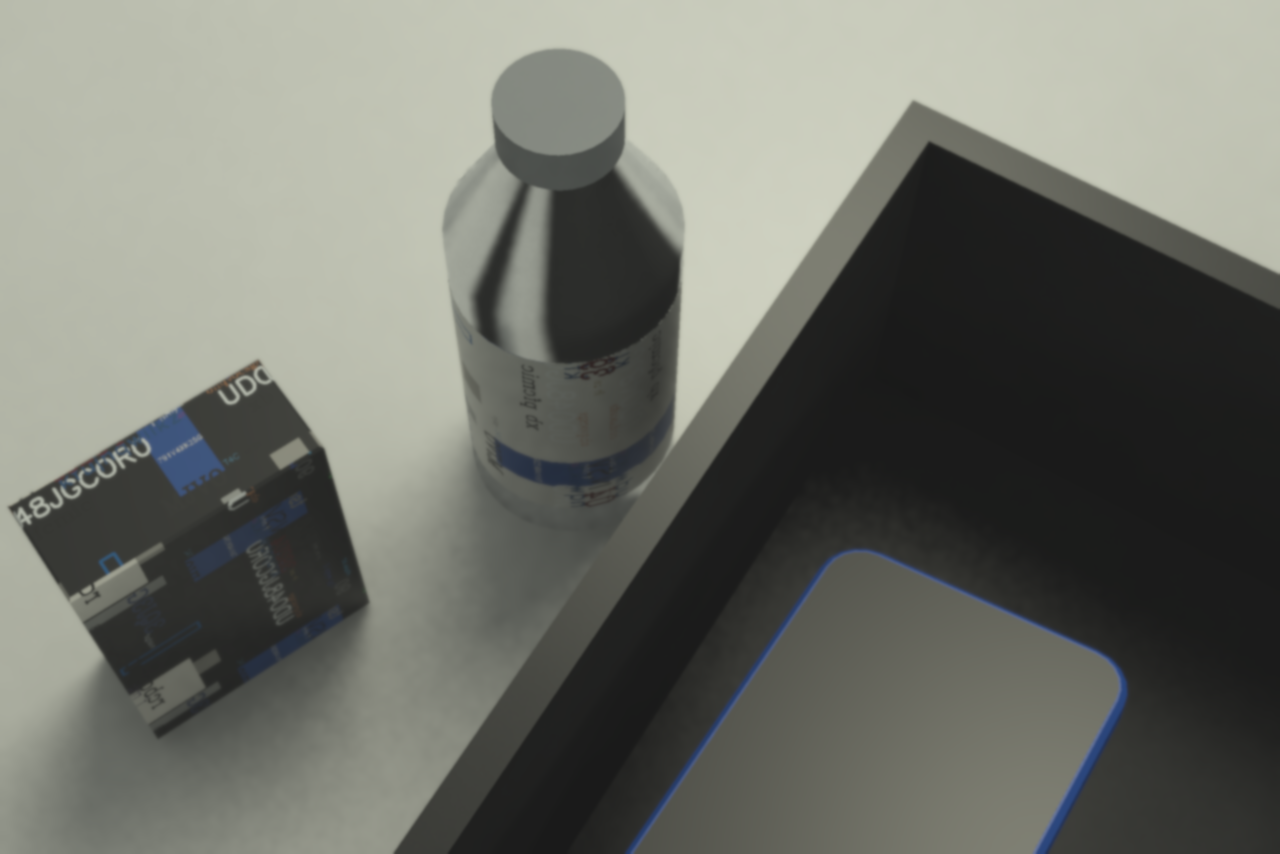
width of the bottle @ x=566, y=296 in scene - 5.7 centimeters
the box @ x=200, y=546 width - 6.8 centimeters
